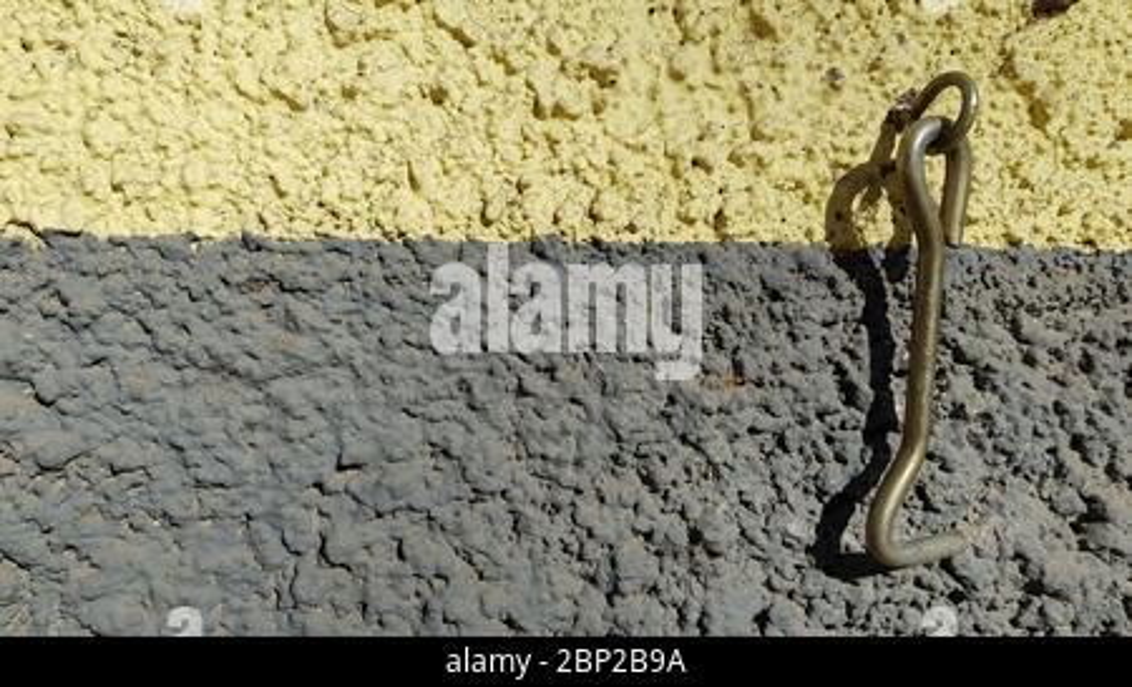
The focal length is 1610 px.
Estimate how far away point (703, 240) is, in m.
0.416
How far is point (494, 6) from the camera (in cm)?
40.7
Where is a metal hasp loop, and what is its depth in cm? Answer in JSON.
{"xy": [926, 315], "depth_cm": 40.8}
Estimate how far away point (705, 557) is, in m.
0.422
